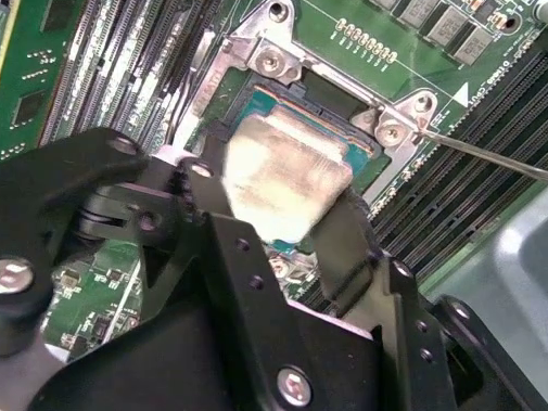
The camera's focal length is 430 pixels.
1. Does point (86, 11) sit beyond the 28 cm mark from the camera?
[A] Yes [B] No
B
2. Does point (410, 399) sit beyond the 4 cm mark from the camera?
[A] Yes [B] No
A
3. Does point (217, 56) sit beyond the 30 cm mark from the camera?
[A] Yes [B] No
B
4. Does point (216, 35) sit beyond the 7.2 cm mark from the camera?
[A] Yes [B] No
A
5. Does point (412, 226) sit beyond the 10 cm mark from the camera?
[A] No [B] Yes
B
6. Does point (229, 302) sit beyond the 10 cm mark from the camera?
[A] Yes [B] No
B
